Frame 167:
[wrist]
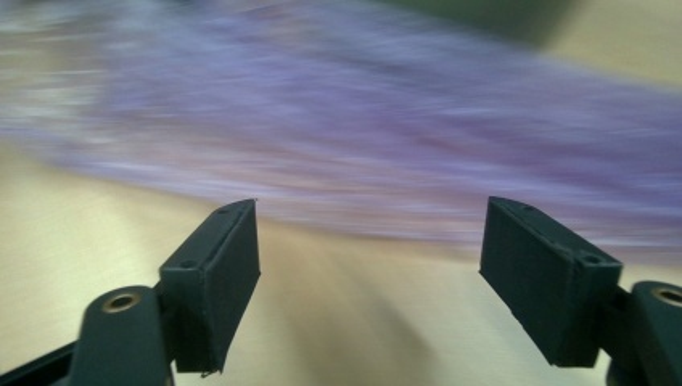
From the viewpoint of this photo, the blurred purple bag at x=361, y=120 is 18.7 cm away.
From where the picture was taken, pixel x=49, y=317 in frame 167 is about 12.3 cm away.
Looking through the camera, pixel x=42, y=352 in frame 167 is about 11.6 cm away.
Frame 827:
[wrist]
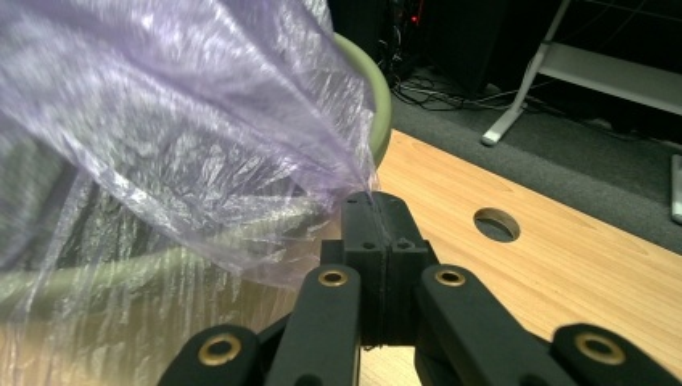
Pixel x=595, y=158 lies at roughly 161.4 cm from the camera.
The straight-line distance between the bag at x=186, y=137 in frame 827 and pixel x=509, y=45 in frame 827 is 184.9 cm.
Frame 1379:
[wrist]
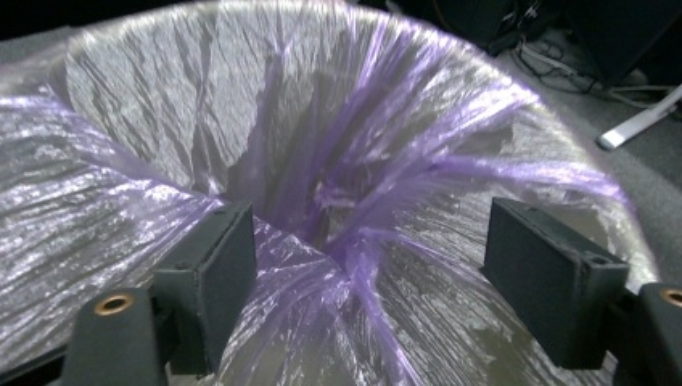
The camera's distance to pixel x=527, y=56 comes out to 163.8 cm.
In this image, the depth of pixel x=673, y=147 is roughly 141.8 cm.
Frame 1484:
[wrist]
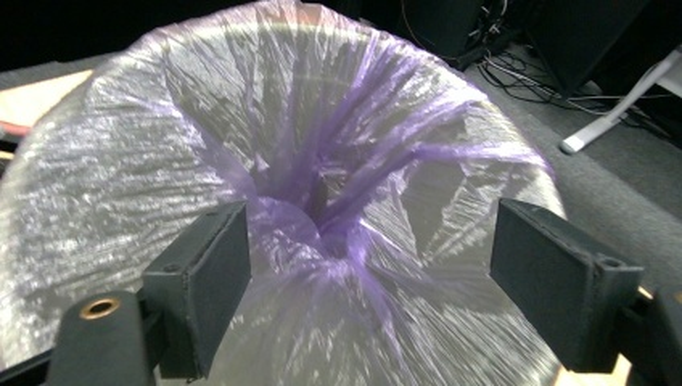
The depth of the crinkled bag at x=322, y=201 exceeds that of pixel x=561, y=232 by 16.4 cm.
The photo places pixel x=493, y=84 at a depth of 169.0 cm.
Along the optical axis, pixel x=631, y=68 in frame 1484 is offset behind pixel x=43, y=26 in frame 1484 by 50.6 cm.
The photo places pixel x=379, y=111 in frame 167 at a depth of 19.2 cm.
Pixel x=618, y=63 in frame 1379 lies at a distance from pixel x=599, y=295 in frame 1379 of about 172.8 cm.
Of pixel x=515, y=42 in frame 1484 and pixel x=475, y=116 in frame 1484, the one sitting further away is pixel x=515, y=42 in frame 1484.
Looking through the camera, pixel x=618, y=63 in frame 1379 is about 135.2 cm away.
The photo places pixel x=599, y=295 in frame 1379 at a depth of 6.8 cm.
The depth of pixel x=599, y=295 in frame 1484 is 6.5 cm.
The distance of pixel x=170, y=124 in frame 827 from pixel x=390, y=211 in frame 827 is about 10.4 cm.
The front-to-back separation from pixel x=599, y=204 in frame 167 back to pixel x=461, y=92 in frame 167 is 4.4 cm.
